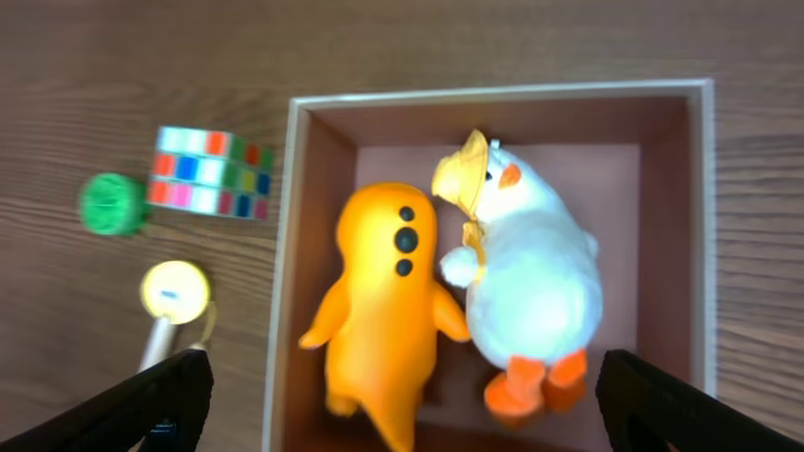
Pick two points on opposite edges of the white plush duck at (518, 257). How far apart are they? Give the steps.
Physical span: about 15.6 cm
Edge pixels: (476, 130), (569, 407)
Span in pixels = sqrt((569 - 476)^2 + (407 - 130)^2) = 292 px
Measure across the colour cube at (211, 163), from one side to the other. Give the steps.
Physical span: about 5.6 cm
Edge pixels: (206, 214), (215, 130)
Span in pixels = sqrt((215 - 206)^2 + (214 - 130)^2) = 84 px
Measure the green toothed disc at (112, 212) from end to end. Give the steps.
Physical span: about 5.0 cm
Edge pixels: (112, 173), (112, 234)
Span in pixels = 234 - 173 = 61 px
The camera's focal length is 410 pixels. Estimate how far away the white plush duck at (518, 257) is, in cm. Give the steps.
Depth = focal length * physical span / span in pixels = 410 * 15.6 / 292 = 21.9 cm
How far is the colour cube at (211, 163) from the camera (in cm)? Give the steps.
Depth = focal length * physical span / span in pixels = 410 * 5.6 / 84 = 27.3 cm
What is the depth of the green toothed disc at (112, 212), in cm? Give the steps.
Depth = focal length * physical span / span in pixels = 410 * 5.0 / 61 = 33.6 cm
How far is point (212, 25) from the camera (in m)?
0.35
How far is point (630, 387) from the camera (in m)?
0.08
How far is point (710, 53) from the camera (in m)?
0.25
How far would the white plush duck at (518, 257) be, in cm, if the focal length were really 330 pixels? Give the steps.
Depth = focal length * physical span / span in pixels = 330 * 15.6 / 292 = 17.6 cm
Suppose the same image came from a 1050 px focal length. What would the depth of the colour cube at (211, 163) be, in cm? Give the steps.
Depth = focal length * physical span / span in pixels = 1050 * 5.6 / 84 = 70.0 cm
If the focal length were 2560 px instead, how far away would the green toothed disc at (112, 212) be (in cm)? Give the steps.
Depth = focal length * physical span / span in pixels = 2560 * 5.0 / 61 = 209.8 cm
